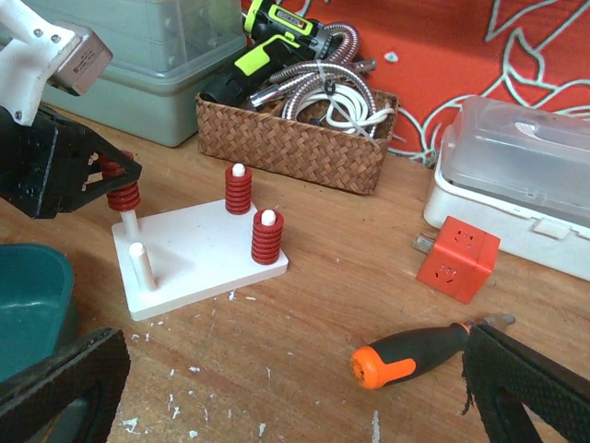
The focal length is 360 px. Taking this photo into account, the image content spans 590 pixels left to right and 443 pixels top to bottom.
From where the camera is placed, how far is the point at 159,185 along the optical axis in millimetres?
467

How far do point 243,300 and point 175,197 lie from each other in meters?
0.176

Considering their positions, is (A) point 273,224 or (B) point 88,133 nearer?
(B) point 88,133

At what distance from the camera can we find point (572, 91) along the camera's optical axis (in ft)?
1.567

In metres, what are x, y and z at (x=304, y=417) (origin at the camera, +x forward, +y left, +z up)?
(0.283, -0.010, -0.157)

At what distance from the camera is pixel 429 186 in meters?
0.534

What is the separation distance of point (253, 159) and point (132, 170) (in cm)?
20.2

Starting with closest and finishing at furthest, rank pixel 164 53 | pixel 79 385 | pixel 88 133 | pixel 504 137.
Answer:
pixel 79 385
pixel 88 133
pixel 504 137
pixel 164 53

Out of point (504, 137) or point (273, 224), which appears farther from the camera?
point (504, 137)

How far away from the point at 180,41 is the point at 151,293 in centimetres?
31.2

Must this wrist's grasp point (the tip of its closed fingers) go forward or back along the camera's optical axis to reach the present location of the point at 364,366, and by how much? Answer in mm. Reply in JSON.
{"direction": "forward", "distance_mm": 189}

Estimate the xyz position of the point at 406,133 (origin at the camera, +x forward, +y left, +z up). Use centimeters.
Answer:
(60.2, -19.2, 14.5)

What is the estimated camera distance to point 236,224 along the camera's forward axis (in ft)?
1.347

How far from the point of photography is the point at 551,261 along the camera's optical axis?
42.7 cm

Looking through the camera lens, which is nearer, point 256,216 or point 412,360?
point 412,360

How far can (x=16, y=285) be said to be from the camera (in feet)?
1.022

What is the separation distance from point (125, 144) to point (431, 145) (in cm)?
48.4

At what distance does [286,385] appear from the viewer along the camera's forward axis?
0.300 metres

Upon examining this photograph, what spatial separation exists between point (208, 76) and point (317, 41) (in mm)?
165

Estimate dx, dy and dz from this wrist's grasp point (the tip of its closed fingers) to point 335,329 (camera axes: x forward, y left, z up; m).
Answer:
(0.249, -0.041, -0.072)

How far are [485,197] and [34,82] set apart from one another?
0.431 metres

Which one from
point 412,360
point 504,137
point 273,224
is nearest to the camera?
point 412,360

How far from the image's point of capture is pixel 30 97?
0.748 feet

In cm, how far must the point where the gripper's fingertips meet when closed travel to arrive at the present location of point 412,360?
23.4

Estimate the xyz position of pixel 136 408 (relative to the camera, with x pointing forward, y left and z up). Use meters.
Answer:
(0.274, 0.120, -0.145)

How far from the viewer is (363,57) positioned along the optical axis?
0.562m

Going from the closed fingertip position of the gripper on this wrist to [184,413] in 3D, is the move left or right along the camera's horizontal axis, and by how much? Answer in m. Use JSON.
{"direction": "left", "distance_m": 0.084}
